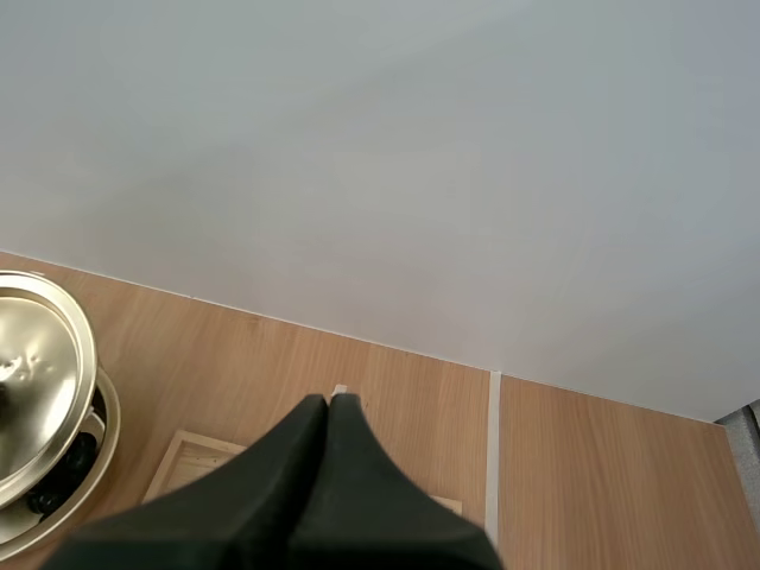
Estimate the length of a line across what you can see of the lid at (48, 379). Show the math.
Physical span ≈ 13.3 cm
Endpoints: (48, 280), (48, 470)
Span in pixels = 470 − 280 = 190 px
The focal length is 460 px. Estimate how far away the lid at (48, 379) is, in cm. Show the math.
Depth = focal length × physical span ÷ span in pixels = 460 × 13.3 ÷ 190 = 32.2 cm
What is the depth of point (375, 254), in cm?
39.9
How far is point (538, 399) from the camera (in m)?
0.503
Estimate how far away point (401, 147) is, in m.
0.310
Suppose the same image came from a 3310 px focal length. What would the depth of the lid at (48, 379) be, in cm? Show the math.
Depth = focal length × physical span ÷ span in pixels = 3310 × 13.3 ÷ 190 = 231.7 cm
